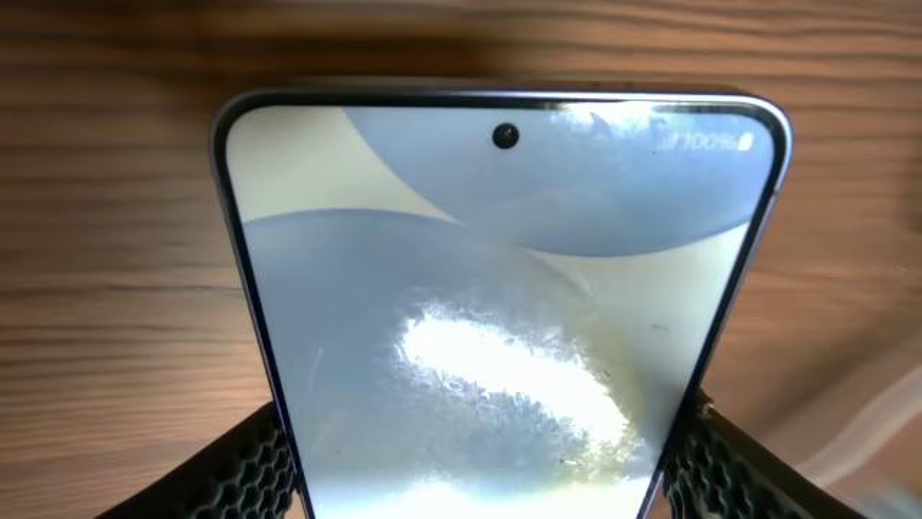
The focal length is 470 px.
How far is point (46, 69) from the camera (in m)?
0.084
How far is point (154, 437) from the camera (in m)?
0.150
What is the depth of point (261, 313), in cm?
6.9
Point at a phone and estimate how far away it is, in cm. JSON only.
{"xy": [494, 238], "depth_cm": 6.4}
